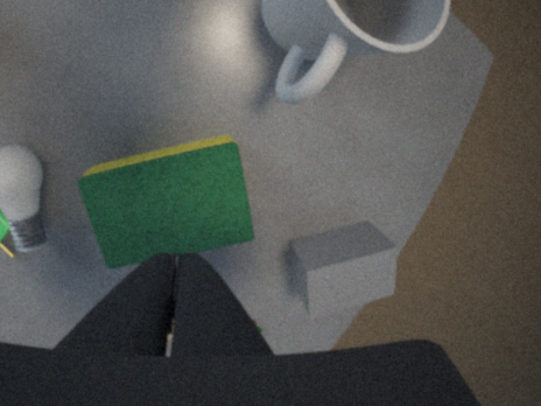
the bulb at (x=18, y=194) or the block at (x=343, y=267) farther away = The block
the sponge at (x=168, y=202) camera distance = 20.6cm
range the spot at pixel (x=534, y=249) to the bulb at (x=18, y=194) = 204.1cm
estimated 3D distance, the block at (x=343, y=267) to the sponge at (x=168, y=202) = 12.5cm
